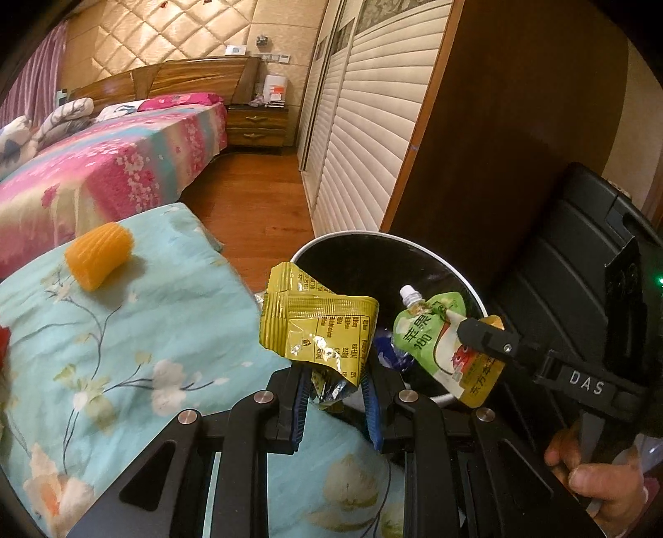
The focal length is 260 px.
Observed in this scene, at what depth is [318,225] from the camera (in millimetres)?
1135

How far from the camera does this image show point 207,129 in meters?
1.23

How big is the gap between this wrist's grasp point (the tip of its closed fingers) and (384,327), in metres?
0.18

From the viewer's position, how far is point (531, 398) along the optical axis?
0.41m

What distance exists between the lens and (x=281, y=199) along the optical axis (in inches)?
54.64

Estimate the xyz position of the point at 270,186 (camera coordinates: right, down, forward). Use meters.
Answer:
(-0.389, -0.595, 1.484)

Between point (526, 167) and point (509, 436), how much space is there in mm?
520

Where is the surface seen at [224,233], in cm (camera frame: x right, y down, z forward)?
(-48.2, -22.4, 106.8)

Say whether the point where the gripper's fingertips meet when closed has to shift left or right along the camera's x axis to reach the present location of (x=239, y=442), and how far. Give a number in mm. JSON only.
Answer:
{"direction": "left", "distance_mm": 25}

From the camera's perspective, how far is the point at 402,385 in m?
0.09

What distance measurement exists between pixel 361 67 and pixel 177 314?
880 millimetres

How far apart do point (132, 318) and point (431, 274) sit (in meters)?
0.31

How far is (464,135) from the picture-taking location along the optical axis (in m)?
0.31

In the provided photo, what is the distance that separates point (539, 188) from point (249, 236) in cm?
105.9

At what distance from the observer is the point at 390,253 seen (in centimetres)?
29.0

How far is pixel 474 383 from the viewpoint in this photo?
0.15m

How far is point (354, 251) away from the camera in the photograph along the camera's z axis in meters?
0.28

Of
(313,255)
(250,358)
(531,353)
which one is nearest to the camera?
(531,353)

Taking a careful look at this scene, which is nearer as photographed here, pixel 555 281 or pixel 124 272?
pixel 124 272

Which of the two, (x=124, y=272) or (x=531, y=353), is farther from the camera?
(x=124, y=272)

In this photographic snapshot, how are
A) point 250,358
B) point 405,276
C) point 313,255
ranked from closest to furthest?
point 250,358 < point 313,255 < point 405,276

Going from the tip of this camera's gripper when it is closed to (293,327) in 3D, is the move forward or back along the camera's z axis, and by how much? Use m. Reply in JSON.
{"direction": "back", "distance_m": 0.033}

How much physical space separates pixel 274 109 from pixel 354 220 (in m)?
1.65

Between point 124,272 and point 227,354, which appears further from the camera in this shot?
point 124,272

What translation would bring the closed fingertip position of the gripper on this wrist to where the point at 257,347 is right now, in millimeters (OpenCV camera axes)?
(-58, 13, 56)

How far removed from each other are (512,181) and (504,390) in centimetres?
47.2

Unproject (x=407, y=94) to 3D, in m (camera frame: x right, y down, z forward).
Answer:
(0.142, -0.370, 0.394)
